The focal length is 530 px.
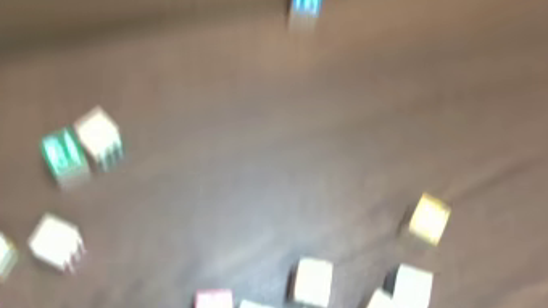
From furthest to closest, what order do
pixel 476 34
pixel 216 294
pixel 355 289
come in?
pixel 476 34 > pixel 355 289 > pixel 216 294

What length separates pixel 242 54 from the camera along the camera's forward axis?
559mm

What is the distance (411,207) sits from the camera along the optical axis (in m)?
0.514

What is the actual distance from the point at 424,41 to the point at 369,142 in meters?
0.152

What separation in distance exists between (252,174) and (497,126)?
0.273 m

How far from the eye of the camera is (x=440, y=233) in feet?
1.562

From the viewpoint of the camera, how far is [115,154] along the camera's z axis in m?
0.483

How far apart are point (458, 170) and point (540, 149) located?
0.102 m

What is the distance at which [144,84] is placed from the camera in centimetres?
52.7

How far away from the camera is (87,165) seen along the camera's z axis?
473 mm

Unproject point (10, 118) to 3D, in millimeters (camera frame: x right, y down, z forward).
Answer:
(-252, -34, 492)

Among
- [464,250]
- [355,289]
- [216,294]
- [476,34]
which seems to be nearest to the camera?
[216,294]

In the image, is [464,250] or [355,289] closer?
[355,289]

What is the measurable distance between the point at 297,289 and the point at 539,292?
0.240m

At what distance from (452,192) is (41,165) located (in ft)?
1.304

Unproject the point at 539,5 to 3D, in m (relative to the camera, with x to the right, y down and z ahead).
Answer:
(0.327, -0.183, 0.650)

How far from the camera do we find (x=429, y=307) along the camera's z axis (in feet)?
1.568

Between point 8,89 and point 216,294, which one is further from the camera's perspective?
point 8,89

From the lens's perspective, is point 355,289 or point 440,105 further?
point 440,105

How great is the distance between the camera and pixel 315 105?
1.788ft

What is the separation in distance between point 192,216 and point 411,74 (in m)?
0.286

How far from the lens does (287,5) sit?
0.595m

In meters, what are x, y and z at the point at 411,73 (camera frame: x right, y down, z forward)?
(0.151, -0.089, 0.580)
